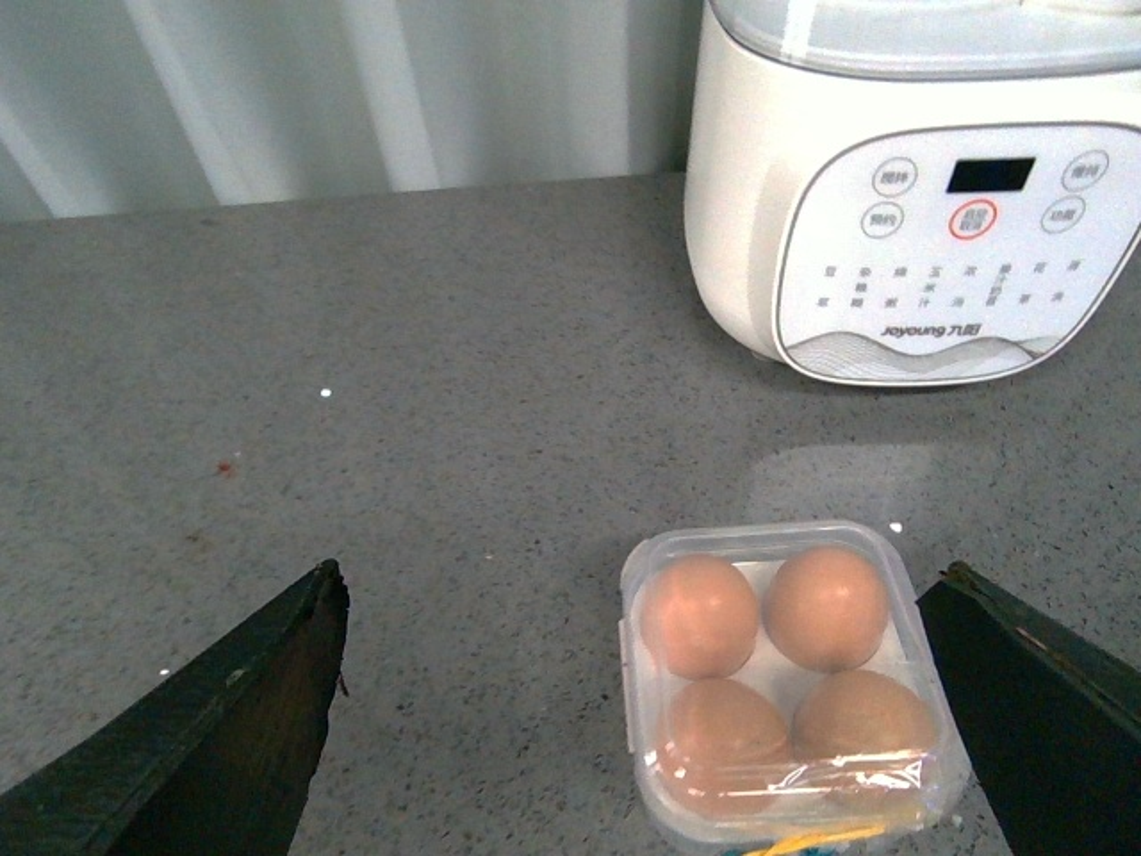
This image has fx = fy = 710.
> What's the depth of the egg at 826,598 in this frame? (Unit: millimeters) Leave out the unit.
239
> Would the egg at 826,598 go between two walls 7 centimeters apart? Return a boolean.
true
